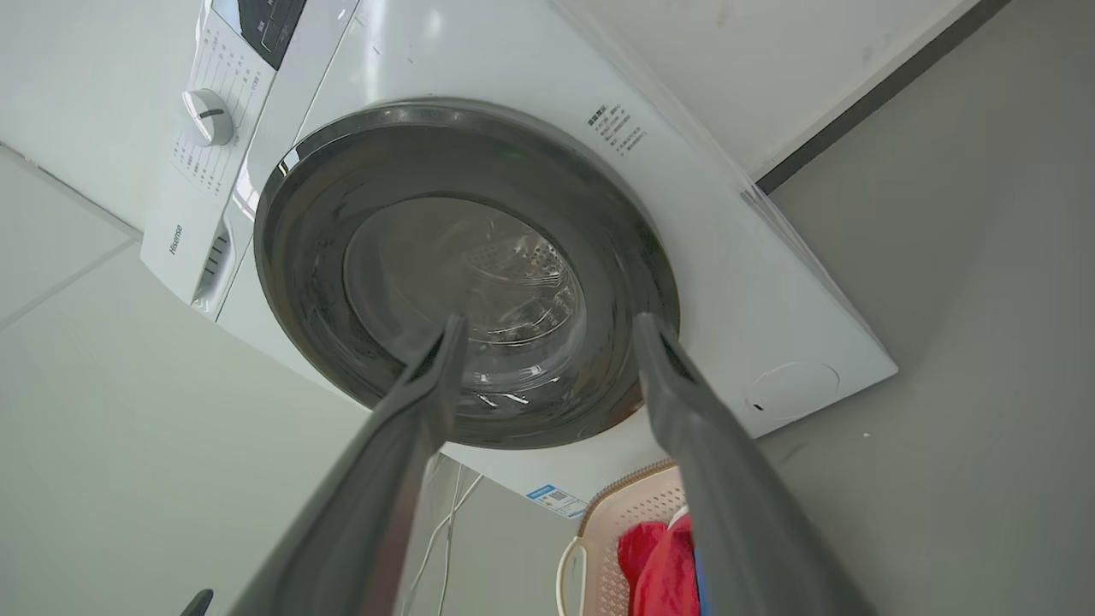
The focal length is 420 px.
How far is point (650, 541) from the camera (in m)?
0.637
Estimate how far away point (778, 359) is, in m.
0.524
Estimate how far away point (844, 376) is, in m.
0.531
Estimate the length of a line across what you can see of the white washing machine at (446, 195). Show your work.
True span ≈ 83.0 cm
Endpoints: (195, 56), (826, 405)
Span in pixels = √((826 − 195)² + (405 − 56)²) = 721 px
